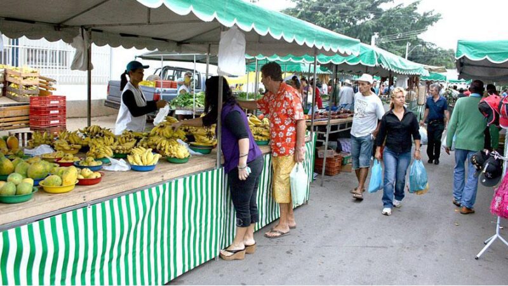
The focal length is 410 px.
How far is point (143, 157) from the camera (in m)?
3.61
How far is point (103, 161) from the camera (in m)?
3.61
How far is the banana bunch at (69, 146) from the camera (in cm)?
392.4
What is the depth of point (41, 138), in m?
4.21
